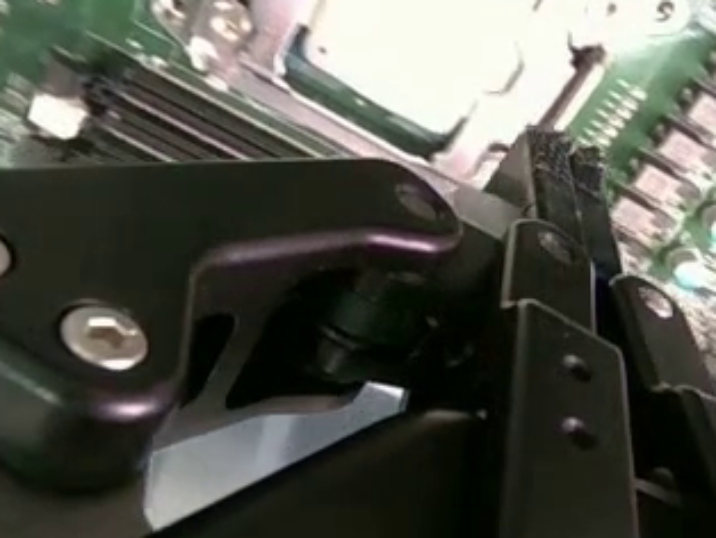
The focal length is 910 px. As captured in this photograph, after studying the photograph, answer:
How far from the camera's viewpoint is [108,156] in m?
0.237

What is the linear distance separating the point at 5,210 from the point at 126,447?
2.5 centimetres

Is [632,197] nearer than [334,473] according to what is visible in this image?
No

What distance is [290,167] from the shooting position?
114mm

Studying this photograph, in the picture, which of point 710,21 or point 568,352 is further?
point 710,21

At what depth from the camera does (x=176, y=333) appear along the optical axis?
0.267 ft

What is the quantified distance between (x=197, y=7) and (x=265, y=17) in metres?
0.017

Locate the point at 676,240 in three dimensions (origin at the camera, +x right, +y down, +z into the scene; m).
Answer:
(0.084, -0.008, 0.234)

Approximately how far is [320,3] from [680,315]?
0.368 ft

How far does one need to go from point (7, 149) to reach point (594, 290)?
0.168 m

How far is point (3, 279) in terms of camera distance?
0.257ft

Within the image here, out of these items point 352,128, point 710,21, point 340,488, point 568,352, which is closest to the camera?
point 340,488

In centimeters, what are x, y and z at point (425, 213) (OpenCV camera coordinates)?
(0.9, -0.7, 11.8)

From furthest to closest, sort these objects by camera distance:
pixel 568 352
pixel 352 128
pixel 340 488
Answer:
pixel 352 128
pixel 568 352
pixel 340 488

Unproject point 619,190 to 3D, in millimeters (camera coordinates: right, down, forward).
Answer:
(67, -20, 228)

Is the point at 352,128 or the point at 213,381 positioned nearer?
the point at 213,381

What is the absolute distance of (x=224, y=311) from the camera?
98mm

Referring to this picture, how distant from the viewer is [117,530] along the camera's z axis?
76mm

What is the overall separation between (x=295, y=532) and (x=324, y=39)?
15.4 centimetres

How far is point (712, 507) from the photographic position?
0.089m

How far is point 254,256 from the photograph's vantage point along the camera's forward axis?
0.097m

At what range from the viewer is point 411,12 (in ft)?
0.668
